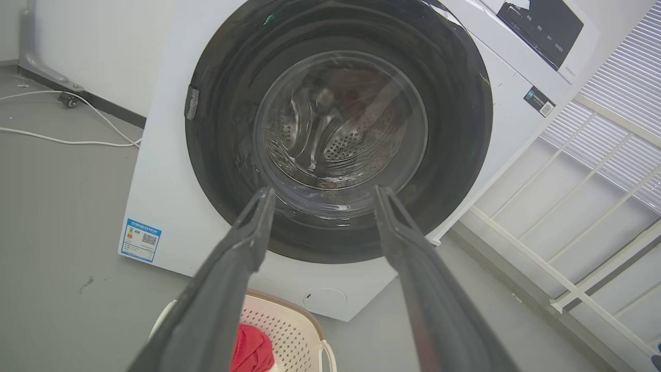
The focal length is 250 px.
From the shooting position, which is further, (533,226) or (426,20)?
(533,226)

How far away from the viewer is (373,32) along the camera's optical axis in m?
0.345

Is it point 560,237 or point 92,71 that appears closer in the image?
point 92,71

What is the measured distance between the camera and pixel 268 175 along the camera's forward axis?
490mm

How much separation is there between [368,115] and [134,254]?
587mm

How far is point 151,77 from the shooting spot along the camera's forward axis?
90.2 centimetres

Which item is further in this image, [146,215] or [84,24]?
[84,24]

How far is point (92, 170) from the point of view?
0.720 m

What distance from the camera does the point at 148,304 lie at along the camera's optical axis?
52.8 centimetres

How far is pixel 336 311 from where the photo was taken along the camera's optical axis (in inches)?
27.15

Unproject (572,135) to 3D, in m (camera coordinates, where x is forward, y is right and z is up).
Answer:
(1.395, 1.416, 0.261)

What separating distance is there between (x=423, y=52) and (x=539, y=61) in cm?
21.8

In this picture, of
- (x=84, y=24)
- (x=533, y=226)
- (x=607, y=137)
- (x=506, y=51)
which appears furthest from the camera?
(x=533, y=226)

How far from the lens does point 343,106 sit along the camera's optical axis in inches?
17.91

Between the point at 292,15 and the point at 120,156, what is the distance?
2.706 feet

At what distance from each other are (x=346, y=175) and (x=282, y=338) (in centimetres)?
38.2

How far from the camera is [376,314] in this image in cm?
84.2

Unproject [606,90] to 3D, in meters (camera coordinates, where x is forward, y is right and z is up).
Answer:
(1.258, 1.491, 0.487)

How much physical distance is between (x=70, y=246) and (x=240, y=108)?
0.529m

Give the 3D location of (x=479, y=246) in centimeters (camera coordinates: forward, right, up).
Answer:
(174.5, 106.0, -46.1)

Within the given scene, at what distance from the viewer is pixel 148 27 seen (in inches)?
32.39

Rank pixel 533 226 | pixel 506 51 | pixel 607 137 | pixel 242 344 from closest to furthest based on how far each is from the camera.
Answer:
1. pixel 506 51
2. pixel 242 344
3. pixel 607 137
4. pixel 533 226

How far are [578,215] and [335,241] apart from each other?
5.638 ft
